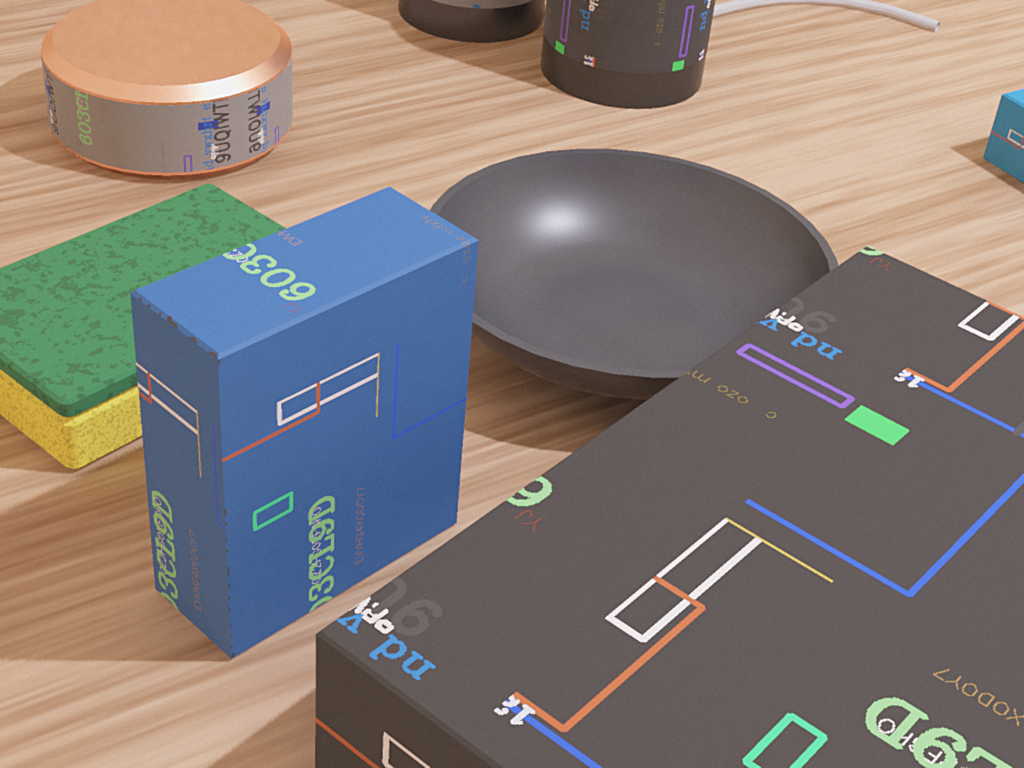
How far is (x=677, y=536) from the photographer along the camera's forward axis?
12.55 inches

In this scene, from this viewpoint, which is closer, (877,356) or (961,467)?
(961,467)

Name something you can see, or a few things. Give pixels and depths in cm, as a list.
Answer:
- bowl [625,263]: 49.7 cm

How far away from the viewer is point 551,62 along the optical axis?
0.601m

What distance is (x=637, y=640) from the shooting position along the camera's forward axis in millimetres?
294

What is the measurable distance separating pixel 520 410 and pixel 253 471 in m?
0.125

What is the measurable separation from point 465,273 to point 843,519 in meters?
0.099

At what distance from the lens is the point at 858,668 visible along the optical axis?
293 mm

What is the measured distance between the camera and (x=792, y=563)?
0.315 meters

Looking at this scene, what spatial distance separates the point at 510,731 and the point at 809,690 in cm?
5.7

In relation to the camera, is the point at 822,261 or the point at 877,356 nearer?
the point at 877,356

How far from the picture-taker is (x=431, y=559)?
0.308 meters

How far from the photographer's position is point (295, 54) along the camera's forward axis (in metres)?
0.608

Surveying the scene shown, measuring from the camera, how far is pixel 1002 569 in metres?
0.318

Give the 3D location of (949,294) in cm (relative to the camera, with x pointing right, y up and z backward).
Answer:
(11.4, 2.3, -40.1)

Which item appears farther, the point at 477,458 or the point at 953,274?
the point at 953,274

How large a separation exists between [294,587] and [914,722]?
0.146 m

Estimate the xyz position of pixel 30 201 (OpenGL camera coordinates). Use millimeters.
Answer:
(-158, 60, -506)
